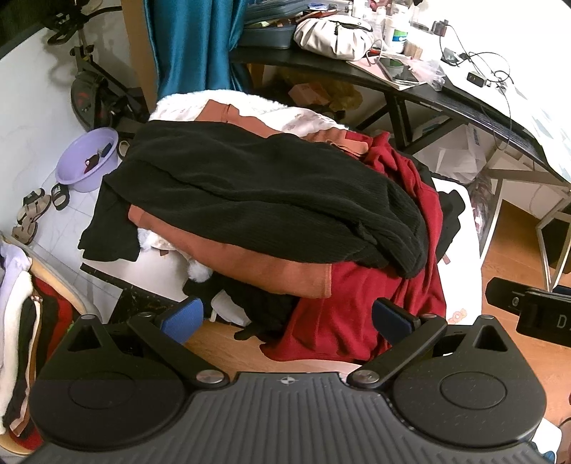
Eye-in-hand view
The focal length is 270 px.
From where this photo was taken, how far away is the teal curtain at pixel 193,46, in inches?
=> 20.1 in
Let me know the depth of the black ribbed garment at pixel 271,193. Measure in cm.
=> 41.1 cm
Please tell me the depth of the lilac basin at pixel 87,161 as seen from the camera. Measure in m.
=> 1.266 m
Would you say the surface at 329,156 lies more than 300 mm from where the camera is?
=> Yes
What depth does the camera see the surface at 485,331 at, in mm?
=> 74 mm
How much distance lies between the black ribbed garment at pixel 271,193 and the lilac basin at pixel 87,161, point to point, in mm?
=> 1532 mm
